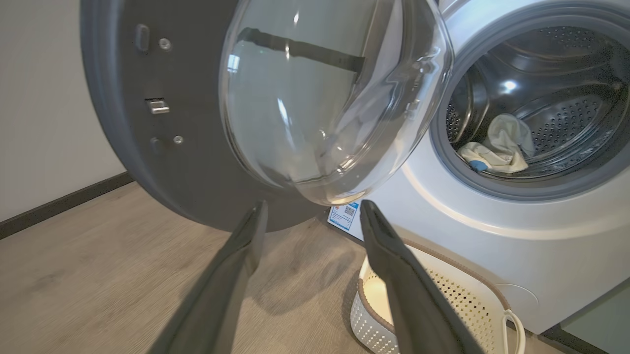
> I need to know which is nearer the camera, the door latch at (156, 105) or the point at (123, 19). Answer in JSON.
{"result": "point at (123, 19)"}
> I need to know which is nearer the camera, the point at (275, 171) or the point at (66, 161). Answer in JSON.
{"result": "point at (275, 171)"}
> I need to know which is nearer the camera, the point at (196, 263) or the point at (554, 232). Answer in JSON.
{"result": "point at (554, 232)"}
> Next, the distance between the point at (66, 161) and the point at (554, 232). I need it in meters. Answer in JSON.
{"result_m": 1.137}
